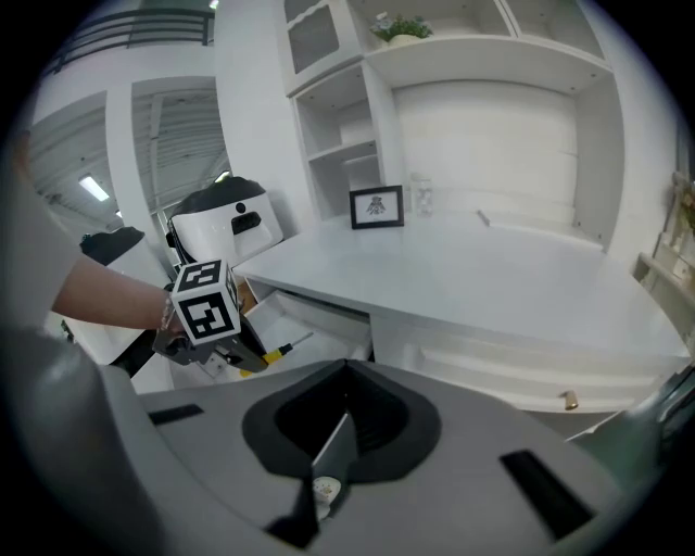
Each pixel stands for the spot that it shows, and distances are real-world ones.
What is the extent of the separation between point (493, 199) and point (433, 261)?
1.671 ft

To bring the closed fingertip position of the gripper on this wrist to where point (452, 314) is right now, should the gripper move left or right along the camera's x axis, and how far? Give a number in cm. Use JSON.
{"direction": "right", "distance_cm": 10.4}

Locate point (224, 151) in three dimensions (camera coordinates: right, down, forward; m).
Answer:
(-2.824, -2.894, 2.562)

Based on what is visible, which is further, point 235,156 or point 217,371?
point 235,156

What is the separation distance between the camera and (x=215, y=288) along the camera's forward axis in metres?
0.148

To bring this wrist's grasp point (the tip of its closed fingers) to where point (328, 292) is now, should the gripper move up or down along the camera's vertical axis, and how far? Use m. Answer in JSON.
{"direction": "up", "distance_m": 0.036}

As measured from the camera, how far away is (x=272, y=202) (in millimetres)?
1039

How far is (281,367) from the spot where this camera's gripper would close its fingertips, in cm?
31.9

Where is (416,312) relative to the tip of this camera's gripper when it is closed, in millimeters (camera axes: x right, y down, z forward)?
(72, -21, 44)

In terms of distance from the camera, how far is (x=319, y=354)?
1.170 ft

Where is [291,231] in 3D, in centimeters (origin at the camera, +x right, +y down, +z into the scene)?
(-40.8, -33.7, 108.9)

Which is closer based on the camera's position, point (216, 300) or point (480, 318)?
point (480, 318)

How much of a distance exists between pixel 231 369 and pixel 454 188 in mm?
913

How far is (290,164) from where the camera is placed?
2.625ft

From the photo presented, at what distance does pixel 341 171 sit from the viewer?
0.647m

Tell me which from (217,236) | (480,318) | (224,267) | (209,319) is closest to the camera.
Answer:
(480,318)

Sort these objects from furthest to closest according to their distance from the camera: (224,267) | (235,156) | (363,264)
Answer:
(235,156) → (363,264) → (224,267)

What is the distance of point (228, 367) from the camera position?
13.51 inches

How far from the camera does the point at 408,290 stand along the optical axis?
18.3cm

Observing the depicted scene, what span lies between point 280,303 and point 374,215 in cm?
38.5

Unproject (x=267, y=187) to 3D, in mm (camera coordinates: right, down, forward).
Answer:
(-571, -645, 981)

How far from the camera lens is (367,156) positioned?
23.42 inches

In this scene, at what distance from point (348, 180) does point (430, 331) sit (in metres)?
0.752

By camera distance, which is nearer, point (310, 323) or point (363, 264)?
point (363, 264)

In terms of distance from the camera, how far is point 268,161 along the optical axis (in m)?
0.856

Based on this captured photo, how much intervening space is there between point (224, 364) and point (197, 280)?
327 mm

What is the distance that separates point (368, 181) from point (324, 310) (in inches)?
23.51
